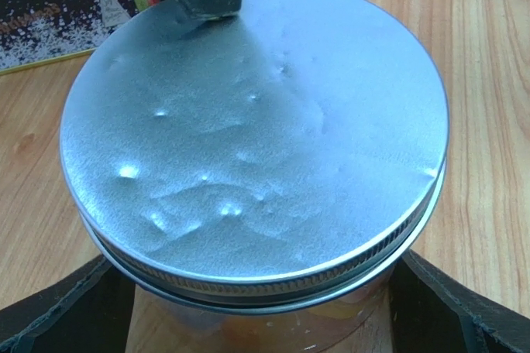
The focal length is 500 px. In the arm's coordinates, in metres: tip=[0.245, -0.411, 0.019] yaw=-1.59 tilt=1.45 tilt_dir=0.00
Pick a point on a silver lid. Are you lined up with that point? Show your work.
Silver lid: at (256, 122)
Spot straight below the gripper: (262, 263)
Gap right in the picture ≈ 0.007 m
Gap up in the picture ≈ 0.003 m
Picture right, in the arm's axes = (cos(yaw), sin(yaw)) = (cos(-1.59), sin(-1.59)) = (-0.019, -1.000)
Picture up, in the arm's axes = (-sin(yaw), cos(yaw)) = (1.000, -0.019)
Move = gap right × picture right + gap up × picture up = 0.007 × (-0.019, -1.000) + 0.003 × (1.000, -0.019) = (0.003, -0.007) m
Goal = tip + move = (0.245, -0.411) + (0.003, -0.007) = (0.248, -0.418) m
Length of the move = √(0.003² + (-0.007)²) = 0.008 m
Lined up (within 0.02 m)? 0.008 < 0.02, so yes
